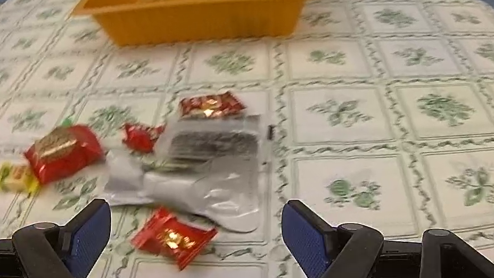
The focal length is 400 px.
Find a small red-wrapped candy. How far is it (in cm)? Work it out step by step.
Pixel: (210, 105)
Edges: (180, 110), (240, 102)
Apparent size = √((240 - 180)² + (110 - 102)²) = 61 px
True size ≈ 5.1 cm
Depth = focal length · true size / apparent size = 400 · 5.1 / 61 = 33.4 cm
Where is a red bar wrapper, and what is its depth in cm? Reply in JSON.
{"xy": [176, 240], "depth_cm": 23.2}
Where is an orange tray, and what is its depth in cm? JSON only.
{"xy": [176, 7], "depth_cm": 40.6}
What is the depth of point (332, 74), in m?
0.36
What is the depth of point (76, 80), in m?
0.43
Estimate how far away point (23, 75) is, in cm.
46.4
